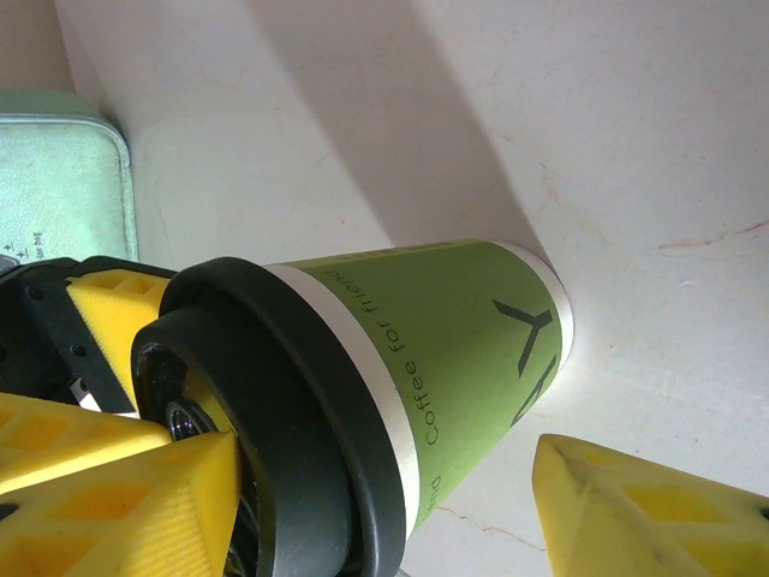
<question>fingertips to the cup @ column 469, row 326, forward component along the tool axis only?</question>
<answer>34 mm.</answer>
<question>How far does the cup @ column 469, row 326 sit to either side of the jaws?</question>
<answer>20 mm right.</answer>
